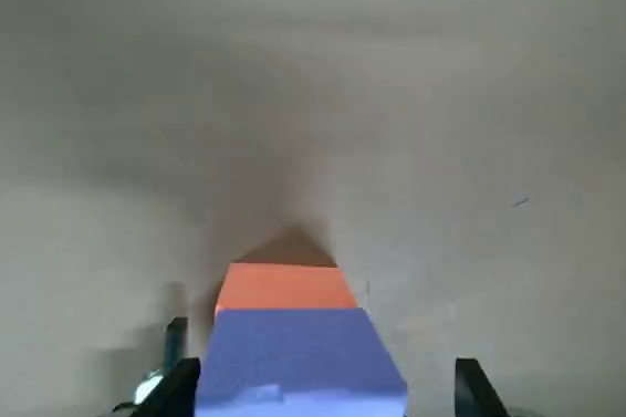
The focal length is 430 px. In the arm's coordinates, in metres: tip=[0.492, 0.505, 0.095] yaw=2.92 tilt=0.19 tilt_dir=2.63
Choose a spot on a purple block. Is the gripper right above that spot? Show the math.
Purple block: pixel (300, 364)
Where the gripper would land: (331, 362)
Error right in the image ≈ -0.012 m
Error up in the image ≈ 0.019 m
Image right, in the arm's axes = (cos(yaw), sin(yaw)) = (cos(2.92), sin(2.92)) = (-0.976, 0.220)
Image up, in the arm's axes = (-sin(yaw), cos(yaw)) = (-0.220, -0.976)
Move = error right × image right + error up × image up = -0.012 × (-0.976, 0.220) + 0.019 × (-0.220, -0.976) = (0.008, -0.021) m
Goal = tip + move = (0.492, 0.505) + (0.008, -0.021) = (0.500, 0.484) m
Distance to move = √(0.008² + (-0.021)²) = 0.022 m
Lined up (within 0.02 m)? 0.022 ≥ 0.02, so no
